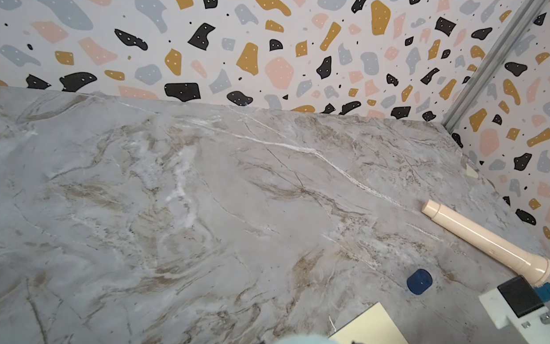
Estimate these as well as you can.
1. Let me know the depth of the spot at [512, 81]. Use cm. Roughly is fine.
That's 63 centimetres.
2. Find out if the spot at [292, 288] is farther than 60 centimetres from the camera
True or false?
false
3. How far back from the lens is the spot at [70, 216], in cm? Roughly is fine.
Maybe 36 centimetres.
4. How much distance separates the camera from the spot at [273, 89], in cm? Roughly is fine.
The camera is 60 centimetres from the spot at [273, 89].
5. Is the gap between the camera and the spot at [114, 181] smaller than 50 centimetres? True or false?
true
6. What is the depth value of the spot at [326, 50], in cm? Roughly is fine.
57 centimetres or so.
